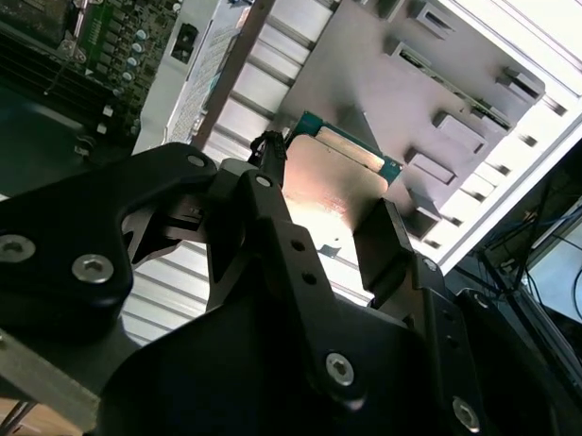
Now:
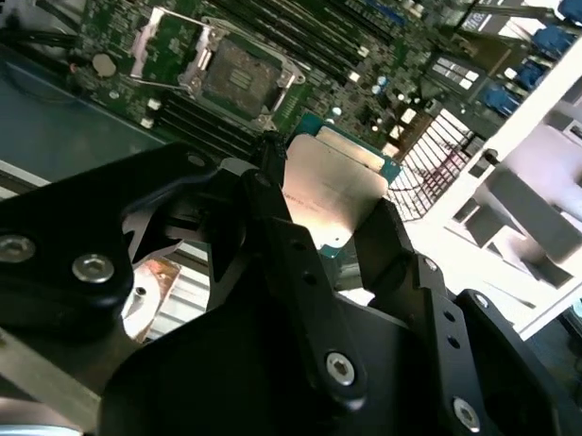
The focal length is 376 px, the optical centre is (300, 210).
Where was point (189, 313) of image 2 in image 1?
hidden
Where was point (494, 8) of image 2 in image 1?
out of view
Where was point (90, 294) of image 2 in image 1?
on the gripper
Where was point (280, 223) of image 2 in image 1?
on the gripper
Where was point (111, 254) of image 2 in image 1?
on the gripper
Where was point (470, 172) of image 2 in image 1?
[172, 54]
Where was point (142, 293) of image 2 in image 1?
out of view
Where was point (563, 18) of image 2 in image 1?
out of view
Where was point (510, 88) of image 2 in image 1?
out of view
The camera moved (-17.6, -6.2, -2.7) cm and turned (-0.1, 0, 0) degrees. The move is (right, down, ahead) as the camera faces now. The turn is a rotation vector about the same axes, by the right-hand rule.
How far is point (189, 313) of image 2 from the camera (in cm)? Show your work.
Match in image 1: hidden, so can't triangulate
Estimated depth ≈ 53.2 cm
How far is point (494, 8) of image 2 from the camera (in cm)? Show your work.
Match in image 1: out of view, so can't triangulate
Estimated depth ≈ 27.8 cm
